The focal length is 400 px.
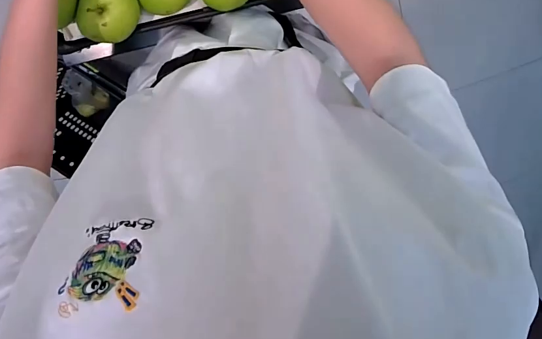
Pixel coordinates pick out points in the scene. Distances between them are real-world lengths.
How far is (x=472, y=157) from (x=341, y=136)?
0.403 ft

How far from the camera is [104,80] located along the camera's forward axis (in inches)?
45.04

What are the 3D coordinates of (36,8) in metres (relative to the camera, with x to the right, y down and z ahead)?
(-0.231, -0.156, 0.327)

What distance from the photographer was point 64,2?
1.467ft

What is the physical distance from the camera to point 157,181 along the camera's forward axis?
310mm

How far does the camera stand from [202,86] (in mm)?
381

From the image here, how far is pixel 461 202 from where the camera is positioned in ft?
0.944

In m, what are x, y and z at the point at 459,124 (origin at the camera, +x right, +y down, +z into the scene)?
(0.188, -0.030, 0.363)

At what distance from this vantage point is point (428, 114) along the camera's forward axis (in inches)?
13.82

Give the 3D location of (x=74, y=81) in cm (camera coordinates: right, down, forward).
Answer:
(-65.3, -28.3, 120.0)

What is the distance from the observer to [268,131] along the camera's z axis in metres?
0.353

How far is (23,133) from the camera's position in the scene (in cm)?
34.5

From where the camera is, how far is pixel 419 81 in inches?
14.50
